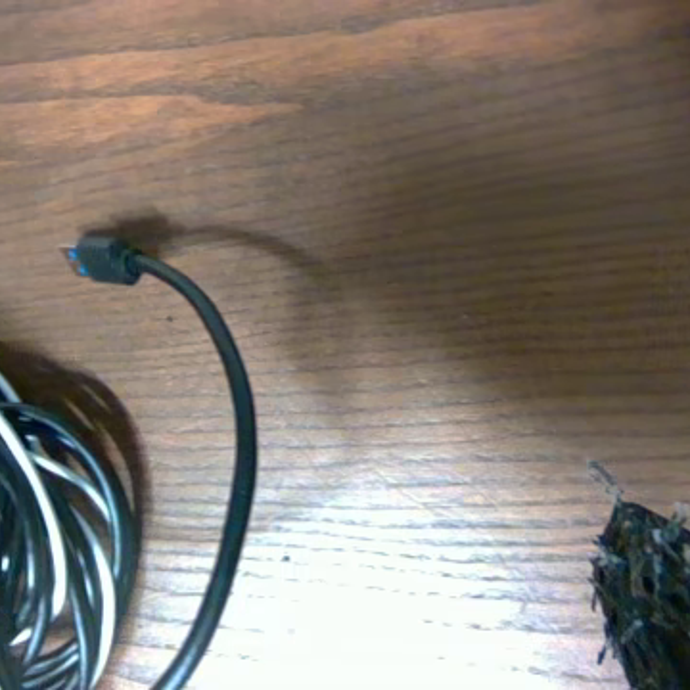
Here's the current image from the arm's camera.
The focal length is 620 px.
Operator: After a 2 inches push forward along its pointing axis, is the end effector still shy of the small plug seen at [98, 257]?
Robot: Yes
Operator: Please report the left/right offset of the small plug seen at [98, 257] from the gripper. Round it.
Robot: That's 0.05 metres to the left.
